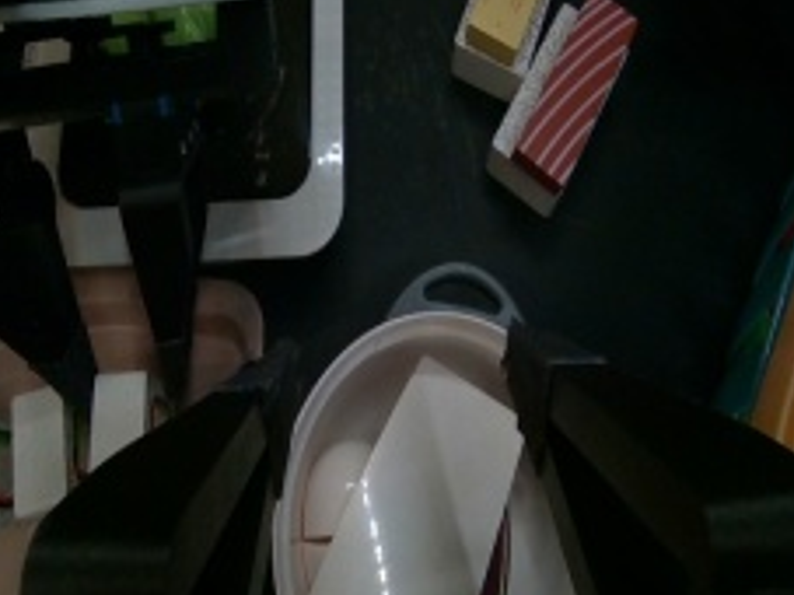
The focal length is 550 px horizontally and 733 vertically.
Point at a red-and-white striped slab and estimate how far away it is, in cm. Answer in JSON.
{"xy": [578, 85], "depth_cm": 26.2}
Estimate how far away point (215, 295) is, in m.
0.257
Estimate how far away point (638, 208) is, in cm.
27.7
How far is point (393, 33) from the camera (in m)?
0.302
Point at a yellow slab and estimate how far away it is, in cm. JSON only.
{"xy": [501, 19], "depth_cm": 26.4}
